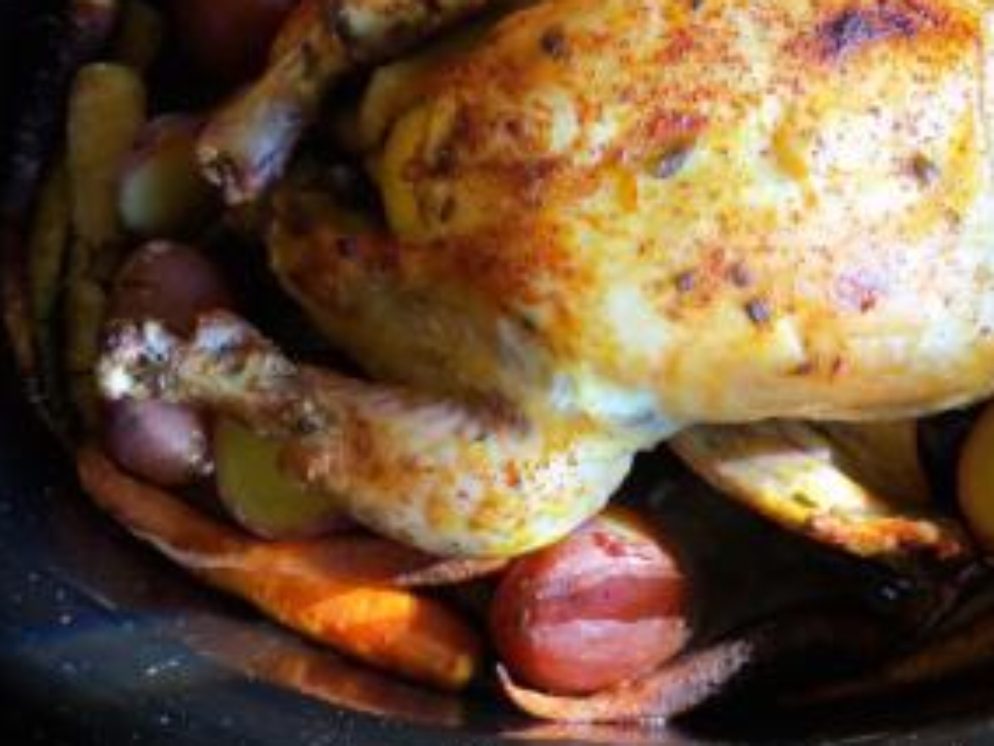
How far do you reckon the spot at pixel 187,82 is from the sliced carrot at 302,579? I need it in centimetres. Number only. 15
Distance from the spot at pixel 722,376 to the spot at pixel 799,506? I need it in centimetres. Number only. 5
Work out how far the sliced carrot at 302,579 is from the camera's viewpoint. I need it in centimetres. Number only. 70
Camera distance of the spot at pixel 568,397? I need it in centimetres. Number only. 66
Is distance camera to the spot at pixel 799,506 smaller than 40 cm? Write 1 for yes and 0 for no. 0
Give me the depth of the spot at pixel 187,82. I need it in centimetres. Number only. 78
